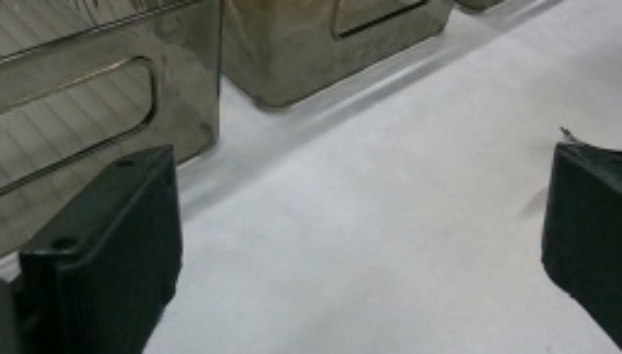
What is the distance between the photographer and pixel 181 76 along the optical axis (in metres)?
0.193

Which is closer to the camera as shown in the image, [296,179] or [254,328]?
[254,328]

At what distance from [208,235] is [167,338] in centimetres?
4.2

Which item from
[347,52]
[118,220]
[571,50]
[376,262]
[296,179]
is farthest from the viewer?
[571,50]

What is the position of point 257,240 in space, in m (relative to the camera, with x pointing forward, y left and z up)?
(0.204, 0.020, -0.024)

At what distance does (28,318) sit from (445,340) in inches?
5.83

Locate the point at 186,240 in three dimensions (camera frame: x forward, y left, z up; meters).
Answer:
(0.200, 0.046, -0.023)

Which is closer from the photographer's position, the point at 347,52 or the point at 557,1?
the point at 347,52

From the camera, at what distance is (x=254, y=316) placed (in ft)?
0.600

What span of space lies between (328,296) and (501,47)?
0.217m

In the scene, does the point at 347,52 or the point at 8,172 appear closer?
the point at 8,172

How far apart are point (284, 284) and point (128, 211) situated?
12.2 cm

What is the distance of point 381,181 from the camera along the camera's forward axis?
9.23 inches

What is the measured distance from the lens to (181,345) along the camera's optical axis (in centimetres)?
17.3

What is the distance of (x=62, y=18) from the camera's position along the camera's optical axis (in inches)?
11.20

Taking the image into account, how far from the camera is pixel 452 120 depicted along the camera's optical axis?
0.890 ft

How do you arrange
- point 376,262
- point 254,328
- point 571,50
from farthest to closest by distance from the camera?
point 571,50, point 376,262, point 254,328

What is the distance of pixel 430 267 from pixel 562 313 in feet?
0.166

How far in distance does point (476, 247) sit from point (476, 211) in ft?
0.067

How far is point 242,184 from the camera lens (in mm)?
224

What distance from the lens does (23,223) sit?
0.180 meters

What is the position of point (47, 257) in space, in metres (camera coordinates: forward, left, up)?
(0.065, 0.032, -0.010)

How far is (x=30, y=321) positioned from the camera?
0.067 meters
